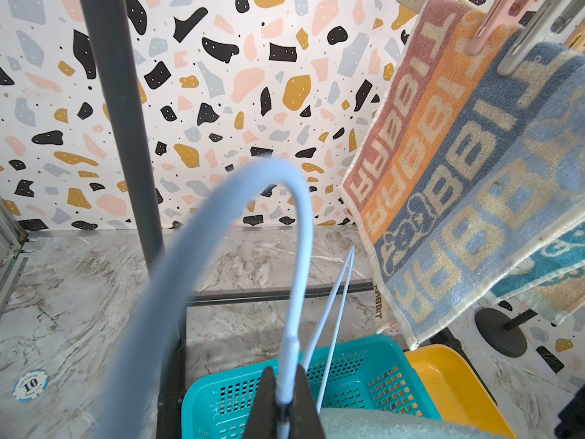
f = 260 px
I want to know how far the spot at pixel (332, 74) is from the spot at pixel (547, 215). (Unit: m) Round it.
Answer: 0.43 m.
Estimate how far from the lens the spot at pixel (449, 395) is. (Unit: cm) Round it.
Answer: 50 cm.
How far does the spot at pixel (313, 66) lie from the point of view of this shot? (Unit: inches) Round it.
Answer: 19 in.
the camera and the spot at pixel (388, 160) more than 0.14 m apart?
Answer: Yes.
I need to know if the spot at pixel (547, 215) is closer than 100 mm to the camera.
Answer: No.
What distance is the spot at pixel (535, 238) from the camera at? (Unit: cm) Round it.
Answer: 20 cm.
